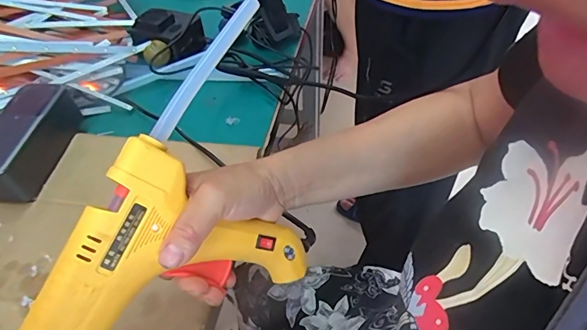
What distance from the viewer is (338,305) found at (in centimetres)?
53.2

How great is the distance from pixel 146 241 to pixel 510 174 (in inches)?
8.42

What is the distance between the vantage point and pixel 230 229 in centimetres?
29.9

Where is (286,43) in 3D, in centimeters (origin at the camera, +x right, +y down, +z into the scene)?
(-1.0, -17.2, 61.4)

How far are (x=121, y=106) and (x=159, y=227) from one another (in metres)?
0.311

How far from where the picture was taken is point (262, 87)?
557 millimetres

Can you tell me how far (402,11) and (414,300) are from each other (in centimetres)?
45.3

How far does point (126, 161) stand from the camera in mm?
268

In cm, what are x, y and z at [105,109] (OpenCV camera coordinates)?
(-24.0, -7.1, 54.4)

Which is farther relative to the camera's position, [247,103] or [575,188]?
[247,103]

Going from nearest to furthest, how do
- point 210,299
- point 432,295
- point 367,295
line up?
1. point 432,295
2. point 210,299
3. point 367,295

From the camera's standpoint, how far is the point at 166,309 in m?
0.330

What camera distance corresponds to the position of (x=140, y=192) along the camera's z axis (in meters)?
0.269

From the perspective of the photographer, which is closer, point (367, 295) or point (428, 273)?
point (428, 273)

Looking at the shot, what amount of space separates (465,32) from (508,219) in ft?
1.397

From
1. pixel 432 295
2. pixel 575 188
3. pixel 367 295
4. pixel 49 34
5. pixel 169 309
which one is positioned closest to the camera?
pixel 575 188

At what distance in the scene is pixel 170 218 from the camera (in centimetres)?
27.9

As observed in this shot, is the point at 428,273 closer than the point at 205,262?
Yes

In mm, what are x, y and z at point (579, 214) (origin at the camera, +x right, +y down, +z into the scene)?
(113, 20, 168)

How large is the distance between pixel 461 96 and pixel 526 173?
163 mm

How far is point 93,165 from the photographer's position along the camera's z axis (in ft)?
1.523

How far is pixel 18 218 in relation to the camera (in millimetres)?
412

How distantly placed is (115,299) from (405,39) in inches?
19.42
